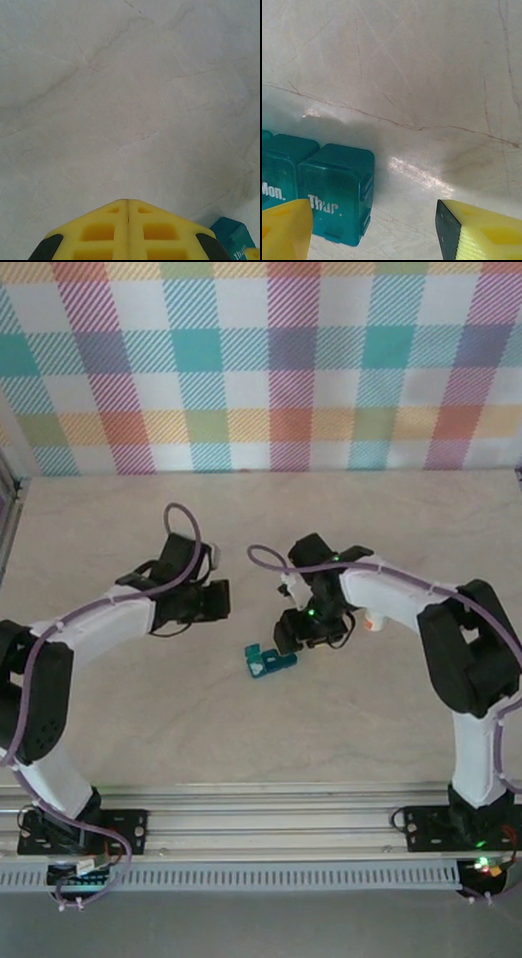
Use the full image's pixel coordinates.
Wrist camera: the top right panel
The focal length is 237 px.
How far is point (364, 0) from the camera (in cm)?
9.0
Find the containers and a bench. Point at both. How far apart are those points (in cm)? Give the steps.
Containers: at (310, 187), depth ≈ 10.0 cm
Bench: at (421, 50), depth ≈ 8.9 cm
Gap across the image ≈ 7.1 cm
Depth gap = 10.0 - 8.9 = 1.1 cm
Total distance = √(gap across the image² + depth gap²) = √(7.1² + 1.1²) = 7.2 cm
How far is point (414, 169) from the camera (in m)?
0.11
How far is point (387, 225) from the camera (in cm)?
12.3
